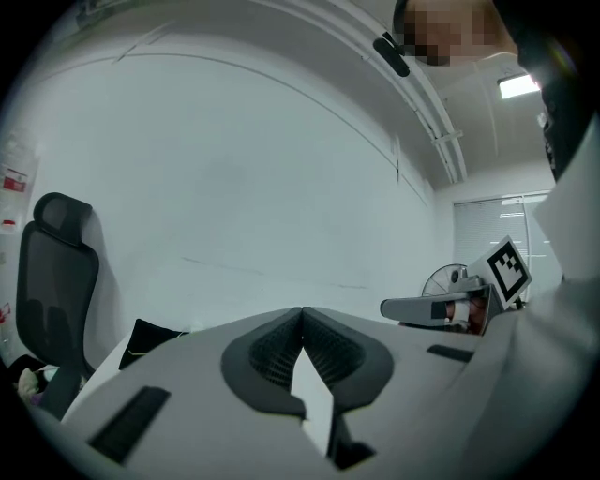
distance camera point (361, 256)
approximately 85.4 cm
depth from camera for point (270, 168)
approximately 58.9 cm
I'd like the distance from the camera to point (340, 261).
approximately 77.0 cm
